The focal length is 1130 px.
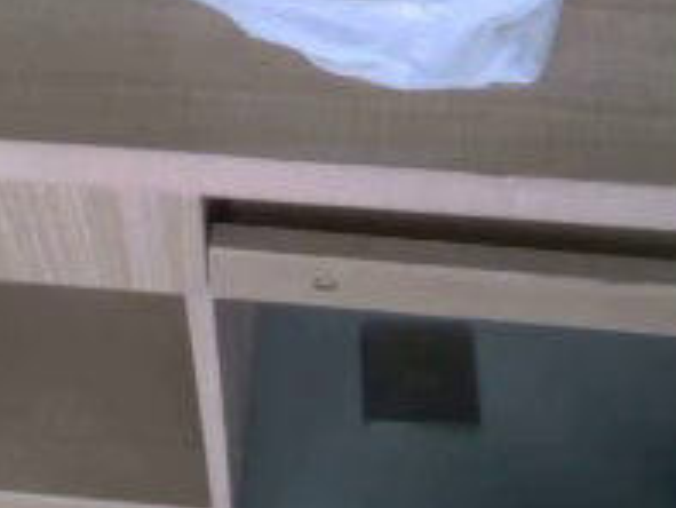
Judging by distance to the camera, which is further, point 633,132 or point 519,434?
point 519,434

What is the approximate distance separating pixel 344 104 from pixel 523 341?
0.768 m

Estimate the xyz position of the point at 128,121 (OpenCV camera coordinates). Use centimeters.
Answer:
(-7.8, -4.9, 41.5)

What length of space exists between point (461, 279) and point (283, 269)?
0.081 metres

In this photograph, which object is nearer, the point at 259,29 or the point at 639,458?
the point at 259,29

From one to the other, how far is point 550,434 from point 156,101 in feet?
2.543

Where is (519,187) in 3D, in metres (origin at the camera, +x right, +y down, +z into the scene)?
(0.066, -0.024, 0.419)

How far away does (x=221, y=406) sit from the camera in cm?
70.5

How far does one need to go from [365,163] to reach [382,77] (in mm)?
32

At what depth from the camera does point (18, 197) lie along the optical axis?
1.543 ft

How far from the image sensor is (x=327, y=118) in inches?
16.70

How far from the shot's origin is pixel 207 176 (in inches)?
16.51

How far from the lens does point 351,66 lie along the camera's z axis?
0.419 m

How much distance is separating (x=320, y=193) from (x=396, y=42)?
0.063 meters

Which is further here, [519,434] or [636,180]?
[519,434]

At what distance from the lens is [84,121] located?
1.358 ft

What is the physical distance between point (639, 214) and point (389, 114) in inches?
3.90

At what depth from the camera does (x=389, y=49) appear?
0.410 metres

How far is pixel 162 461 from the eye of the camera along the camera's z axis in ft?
3.109

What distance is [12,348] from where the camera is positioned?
3.212 feet

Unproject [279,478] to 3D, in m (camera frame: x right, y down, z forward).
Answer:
(-0.055, 0.210, 1.070)
